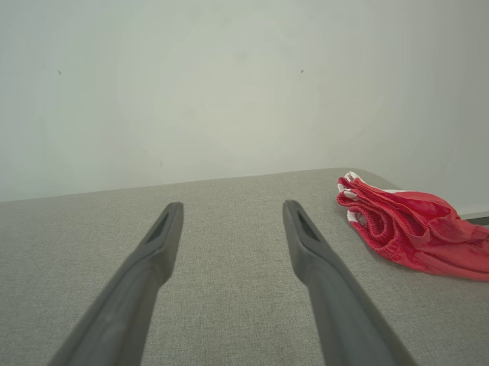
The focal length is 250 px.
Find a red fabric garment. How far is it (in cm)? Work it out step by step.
Location: (410, 226)
Edge pixels: (422, 271), (442, 199)
Span in pixels = √((442 - 422)² + (271 - 199)²) = 75 px
Physical span ≈ 7.7 cm
Distance = focal length × physical span / span in pixels = 250 × 7.7 / 75 = 25.7 cm
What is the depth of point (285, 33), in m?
0.565
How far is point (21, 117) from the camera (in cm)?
59.2
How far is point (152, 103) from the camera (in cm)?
60.4
